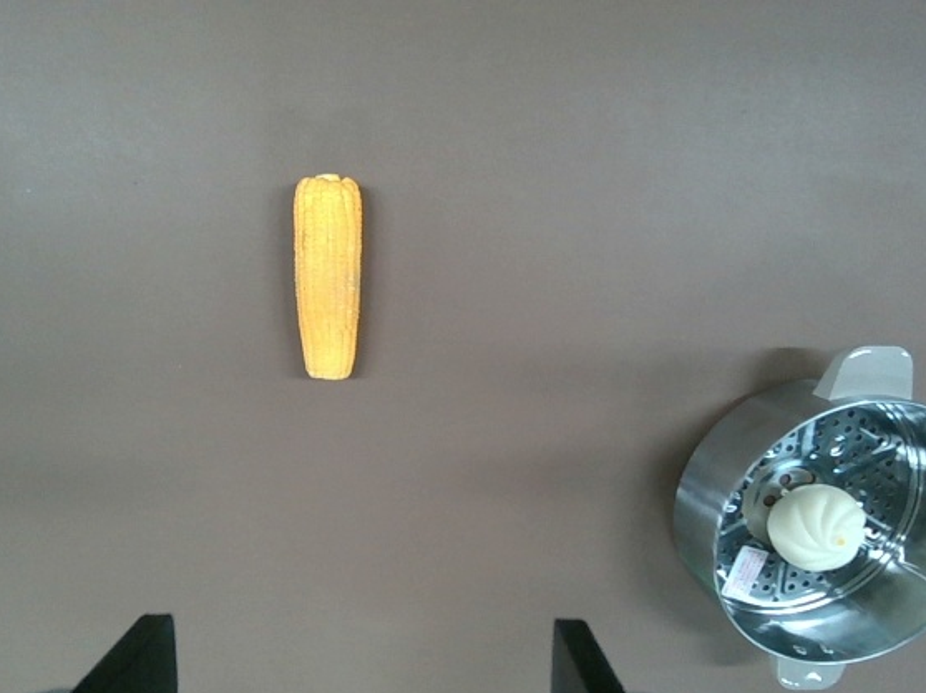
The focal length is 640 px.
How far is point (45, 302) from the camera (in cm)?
51.3
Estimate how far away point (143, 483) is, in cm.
55.8
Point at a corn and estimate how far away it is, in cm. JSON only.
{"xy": [329, 216], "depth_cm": 46.4}
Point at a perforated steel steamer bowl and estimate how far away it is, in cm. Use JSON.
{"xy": [848, 431], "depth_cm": 57.1}
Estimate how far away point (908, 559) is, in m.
0.575
